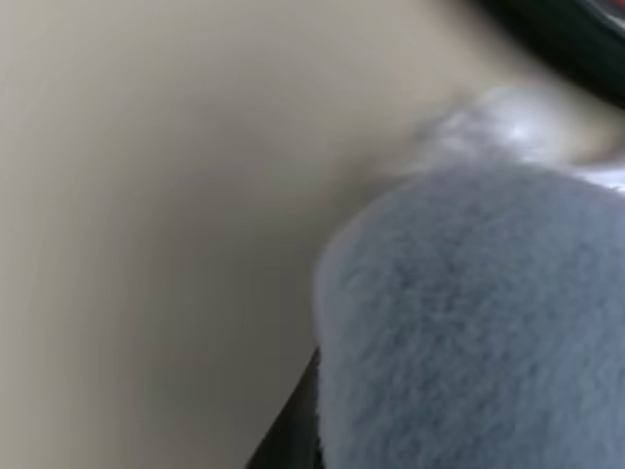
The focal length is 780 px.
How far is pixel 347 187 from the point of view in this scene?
0.523 ft

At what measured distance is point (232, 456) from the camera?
153 mm

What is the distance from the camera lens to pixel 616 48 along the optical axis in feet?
0.51

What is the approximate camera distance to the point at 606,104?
0.524ft

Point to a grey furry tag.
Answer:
[518, 405]

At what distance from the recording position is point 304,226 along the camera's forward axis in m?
0.16

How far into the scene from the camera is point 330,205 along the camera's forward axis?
0.16 metres
